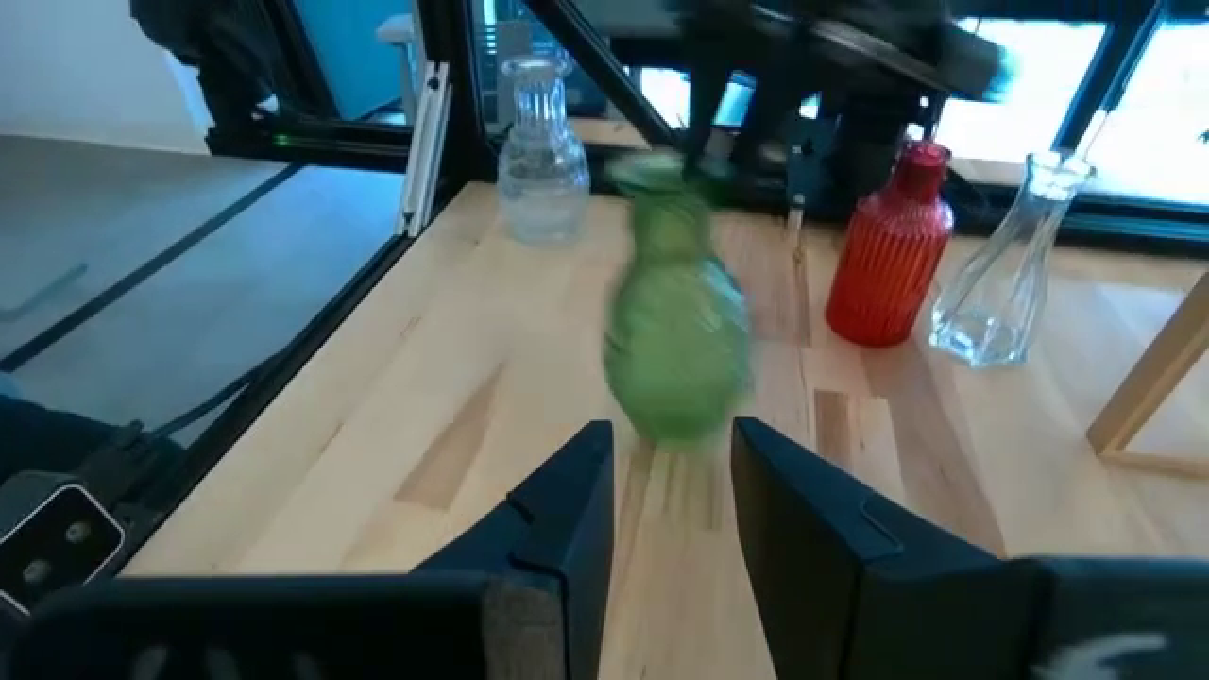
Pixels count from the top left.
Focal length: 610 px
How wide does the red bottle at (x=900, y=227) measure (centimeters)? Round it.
Maybe 6 cm.
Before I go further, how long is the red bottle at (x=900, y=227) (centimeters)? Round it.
I make the red bottle at (x=900, y=227) about 13 cm.
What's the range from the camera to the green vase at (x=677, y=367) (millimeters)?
I'd say 255 mm.
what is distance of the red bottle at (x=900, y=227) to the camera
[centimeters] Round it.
It's 37 cm away.
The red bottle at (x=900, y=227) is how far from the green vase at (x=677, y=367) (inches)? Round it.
Around 8 in, point to point.
